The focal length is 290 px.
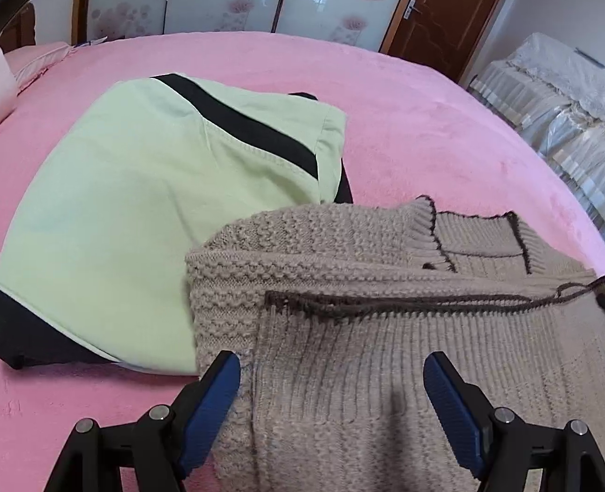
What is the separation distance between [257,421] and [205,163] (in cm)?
17.1

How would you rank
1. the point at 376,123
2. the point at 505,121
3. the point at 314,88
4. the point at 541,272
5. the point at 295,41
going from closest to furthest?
the point at 541,272 → the point at 376,123 → the point at 314,88 → the point at 295,41 → the point at 505,121

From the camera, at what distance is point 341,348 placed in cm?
13.3

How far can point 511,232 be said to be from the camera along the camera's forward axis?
27.1cm

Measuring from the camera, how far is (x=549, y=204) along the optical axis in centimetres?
41.0

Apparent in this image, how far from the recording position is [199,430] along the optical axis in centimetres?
6.8

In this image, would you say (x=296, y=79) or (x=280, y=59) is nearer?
(x=296, y=79)

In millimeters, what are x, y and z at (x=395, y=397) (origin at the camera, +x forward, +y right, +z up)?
(120, 45, -73)

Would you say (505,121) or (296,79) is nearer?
(296,79)

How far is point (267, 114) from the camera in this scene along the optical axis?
24.3 cm

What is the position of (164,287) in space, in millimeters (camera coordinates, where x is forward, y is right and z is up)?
(133, -70, -19)

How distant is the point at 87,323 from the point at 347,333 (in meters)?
0.130

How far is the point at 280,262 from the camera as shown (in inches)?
5.27

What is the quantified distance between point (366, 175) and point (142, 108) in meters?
0.236

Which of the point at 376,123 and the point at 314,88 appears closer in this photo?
the point at 376,123

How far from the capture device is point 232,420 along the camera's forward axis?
0.107 metres

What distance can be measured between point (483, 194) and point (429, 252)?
0.209 m

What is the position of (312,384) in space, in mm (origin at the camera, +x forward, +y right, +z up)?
(123, 4, -64)

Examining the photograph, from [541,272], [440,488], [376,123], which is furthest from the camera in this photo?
[376,123]

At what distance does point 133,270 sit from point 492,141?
2.419ft

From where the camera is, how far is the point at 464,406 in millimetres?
67

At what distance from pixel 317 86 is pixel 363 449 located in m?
0.541

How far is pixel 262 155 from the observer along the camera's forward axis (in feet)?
0.689
